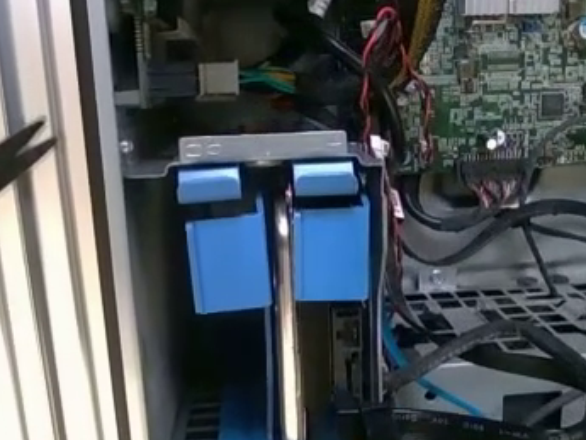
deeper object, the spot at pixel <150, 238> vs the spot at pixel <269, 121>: The spot at pixel <269, 121>.
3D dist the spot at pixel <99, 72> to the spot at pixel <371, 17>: 16.2 cm.
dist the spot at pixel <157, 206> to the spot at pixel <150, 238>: 1.1 cm.
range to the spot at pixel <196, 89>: 19.0 cm.
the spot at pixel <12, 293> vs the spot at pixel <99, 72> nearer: The spot at pixel <99, 72>.
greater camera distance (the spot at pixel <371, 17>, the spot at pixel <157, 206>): The spot at pixel <371, 17>.
